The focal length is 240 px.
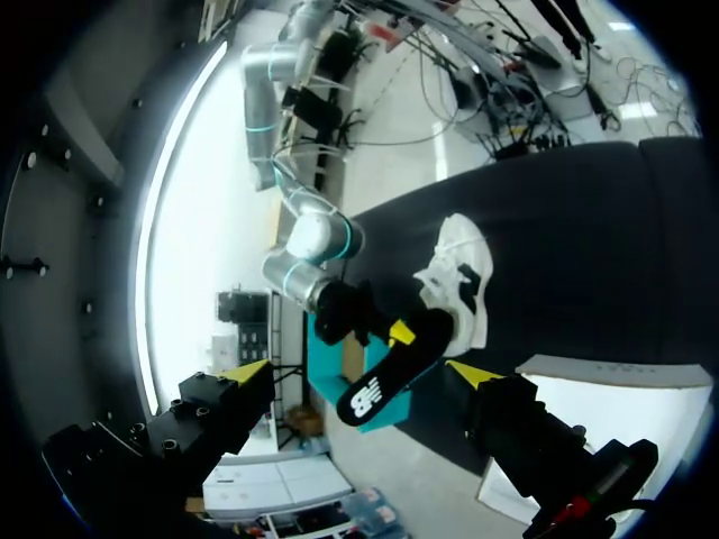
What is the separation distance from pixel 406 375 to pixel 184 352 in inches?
131.53

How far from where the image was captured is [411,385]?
58.9cm

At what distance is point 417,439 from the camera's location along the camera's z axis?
0.54 metres

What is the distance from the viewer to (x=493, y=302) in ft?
1.36

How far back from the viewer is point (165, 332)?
7.601 ft

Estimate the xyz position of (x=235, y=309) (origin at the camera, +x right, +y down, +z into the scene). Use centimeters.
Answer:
(-144.3, 39.1, 247.1)

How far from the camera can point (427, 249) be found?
23.04 inches

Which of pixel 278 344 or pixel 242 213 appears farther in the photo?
pixel 278 344

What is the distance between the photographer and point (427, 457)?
135.0 cm

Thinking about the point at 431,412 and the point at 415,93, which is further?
the point at 415,93

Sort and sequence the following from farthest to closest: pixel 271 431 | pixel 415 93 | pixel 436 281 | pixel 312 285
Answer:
pixel 271 431 → pixel 415 93 → pixel 312 285 → pixel 436 281

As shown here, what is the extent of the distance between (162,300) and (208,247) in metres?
0.98

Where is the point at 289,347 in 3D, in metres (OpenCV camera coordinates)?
(-1.041, 1.063, 3.293)

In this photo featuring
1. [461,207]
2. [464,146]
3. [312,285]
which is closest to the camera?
[312,285]

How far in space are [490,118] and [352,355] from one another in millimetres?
1283

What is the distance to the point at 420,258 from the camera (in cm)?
60.6

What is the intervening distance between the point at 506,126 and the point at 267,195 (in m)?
3.03

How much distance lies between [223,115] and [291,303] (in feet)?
10.37

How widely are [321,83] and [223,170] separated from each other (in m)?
2.18

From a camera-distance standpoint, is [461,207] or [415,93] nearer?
[461,207]

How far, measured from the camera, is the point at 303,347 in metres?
3.41

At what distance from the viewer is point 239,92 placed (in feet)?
8.66

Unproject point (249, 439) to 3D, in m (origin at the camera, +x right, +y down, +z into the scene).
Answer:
(-1.639, 2.450, 2.640)
